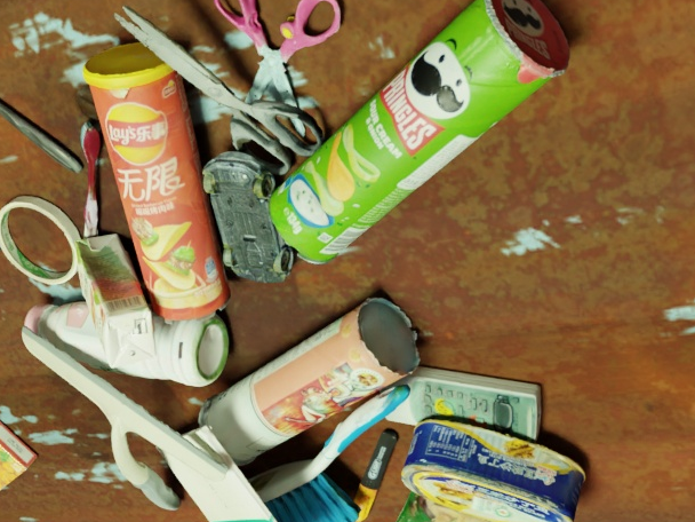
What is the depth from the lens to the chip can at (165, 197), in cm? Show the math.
Edges: (123, 44), (203, 318)
Actual size parallel to the image plane ~ 22.4 cm
Size in the image = sqrt((203 - 123)**2 + (318 - 44)**2) = 285 px
Focal length ~ 1050 px
Depth = focal length * actual size / size in the image = 1050 * 22.4 / 285 = 82.5 cm
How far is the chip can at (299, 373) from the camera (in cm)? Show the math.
Edges: (221, 444), (410, 322)
Actual size parallel to the image plane ~ 19.3 cm
Size in the image = sqrt((410 - 221)**2 + (444 - 322)**2) = 225 px
Depth = focal length * actual size / size in the image = 1050 * 19.3 / 225 = 90.1 cm
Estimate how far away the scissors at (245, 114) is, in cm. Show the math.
Edges: (114, 16), (321, 137)
Actual size parallel to the image plane ~ 17.3 cm
Size in the image = sqrt((321 - 114)**2 + (137 - 16)**2) = 240 px
Depth = focal length * actual size / size in the image = 1050 * 17.3 / 240 = 75.7 cm
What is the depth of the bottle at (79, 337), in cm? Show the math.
Edges: (25, 325), (229, 346)
Actual size parallel to the image plane ~ 18.7 cm
Size in the image = sqrt((229 - 25)**2 + (346 - 325)**2) = 205 px
Depth = focal length * actual size / size in the image = 1050 * 18.7 / 205 = 95.8 cm
